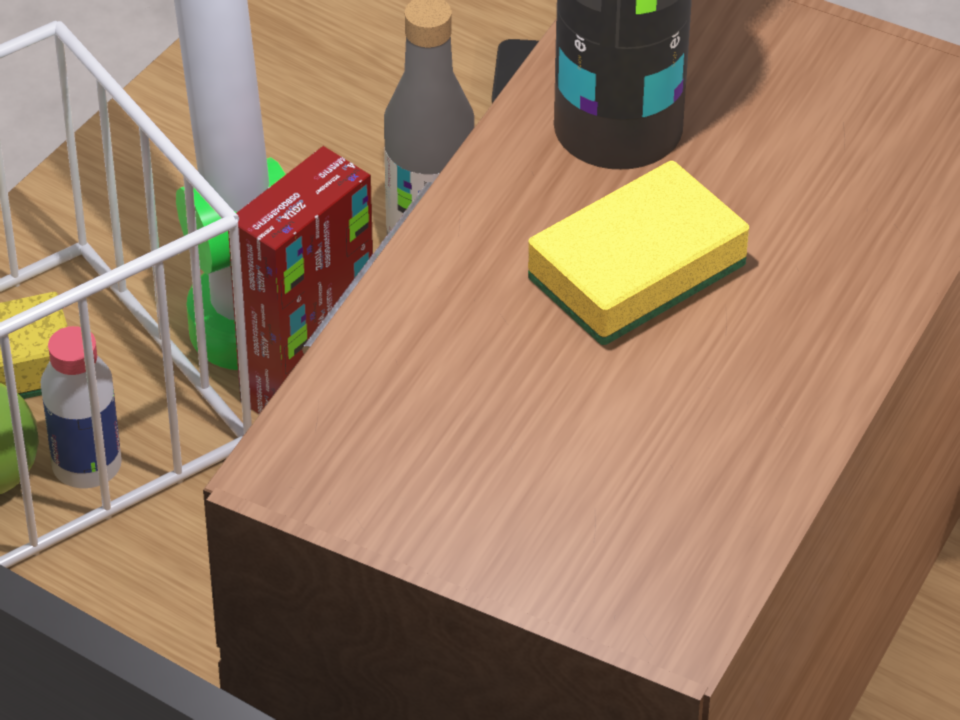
Question: So how far away from us is the sponge located at column 637, row 252 in this picture? A rough figure will do.
Answer: 1.9 meters

Question: dist the sponge located at column 637, row 252 to the box located at column 299, row 261? A rough figure will do.
Answer: 0.3 meters

Question: Find the depth of the bottle located at column 76, row 411. A rough figure will do.
Answer: 2.2 meters

Question: Estimate depth: the box located at column 299, row 261. A rough figure will do.
Answer: 2.1 meters

Question: More than 1.2 meters between the camera and the spot at pixel column 367, row 540? Answer yes or no.
Answer: Yes

Question: distance from camera to the spot at pixel column 868, row 705? A rough figure will do.
Answer: 2.1 meters

Question: Let me know the depth of the spot at pixel column 394, row 151. A rough figure will do.
Answer: 2.2 meters

Question: Please give distance of the bottle located at column 76, row 411 from the spot at pixel column 335, row 281. A rough figure will do.
Answer: 0.2 meters

